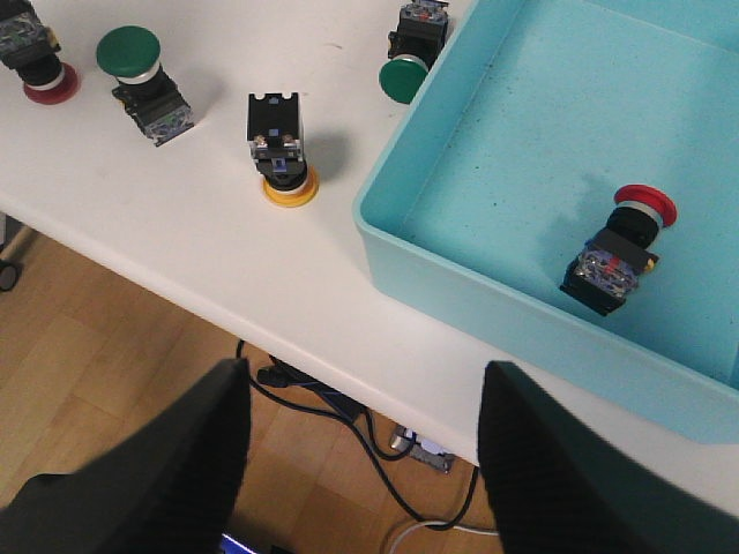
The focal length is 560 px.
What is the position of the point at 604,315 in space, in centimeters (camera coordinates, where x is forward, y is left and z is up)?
(34.8, -14.1, -3.1)

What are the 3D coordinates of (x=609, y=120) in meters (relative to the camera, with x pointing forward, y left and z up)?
(0.410, -0.169, 0.104)

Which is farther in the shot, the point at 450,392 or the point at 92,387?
the point at 92,387

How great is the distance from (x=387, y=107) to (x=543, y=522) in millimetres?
373

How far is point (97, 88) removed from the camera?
42.5 centimetres

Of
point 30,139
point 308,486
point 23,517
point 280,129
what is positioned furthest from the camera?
point 308,486

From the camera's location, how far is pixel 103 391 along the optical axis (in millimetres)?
1026

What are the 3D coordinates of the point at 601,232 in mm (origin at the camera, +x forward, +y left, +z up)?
(340, -136, 19)

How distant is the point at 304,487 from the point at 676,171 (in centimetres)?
83.6

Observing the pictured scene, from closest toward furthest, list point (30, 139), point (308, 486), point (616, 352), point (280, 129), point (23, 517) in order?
1. point (23, 517)
2. point (616, 352)
3. point (280, 129)
4. point (30, 139)
5. point (308, 486)

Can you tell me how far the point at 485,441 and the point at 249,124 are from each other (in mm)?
260

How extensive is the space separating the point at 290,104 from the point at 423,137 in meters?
0.080

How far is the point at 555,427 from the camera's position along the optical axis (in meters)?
0.088

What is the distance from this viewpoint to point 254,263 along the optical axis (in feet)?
1.224

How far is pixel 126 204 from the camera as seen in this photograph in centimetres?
38.9

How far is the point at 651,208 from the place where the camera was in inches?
13.69

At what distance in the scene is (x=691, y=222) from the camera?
1.238 feet

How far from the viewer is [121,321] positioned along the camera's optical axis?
1079 mm

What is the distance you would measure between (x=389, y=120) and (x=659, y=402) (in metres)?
0.256

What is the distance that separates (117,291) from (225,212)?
32.35 inches

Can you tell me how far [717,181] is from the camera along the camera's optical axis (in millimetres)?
390

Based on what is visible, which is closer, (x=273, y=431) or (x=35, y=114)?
(x=35, y=114)

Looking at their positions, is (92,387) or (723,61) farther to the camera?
(92,387)
